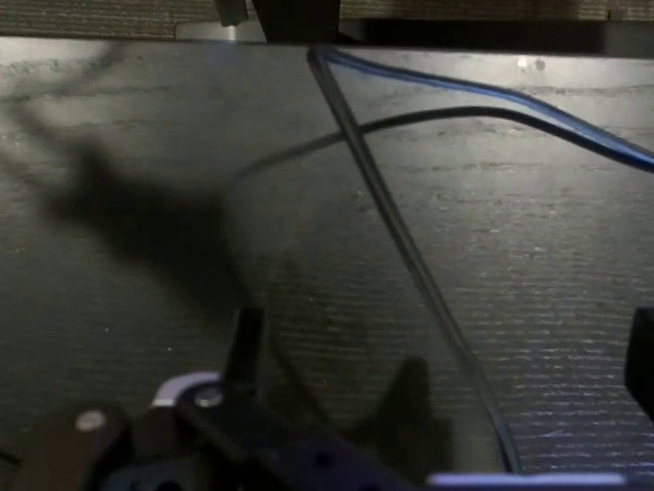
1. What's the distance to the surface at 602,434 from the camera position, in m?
0.279 metres
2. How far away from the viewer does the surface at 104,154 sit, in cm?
27.2 centimetres
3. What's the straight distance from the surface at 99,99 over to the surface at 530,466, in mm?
235 millimetres
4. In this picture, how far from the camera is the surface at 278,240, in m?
0.274 metres
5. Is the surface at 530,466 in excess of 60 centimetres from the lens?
Nope
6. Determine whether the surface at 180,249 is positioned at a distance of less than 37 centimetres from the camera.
Yep
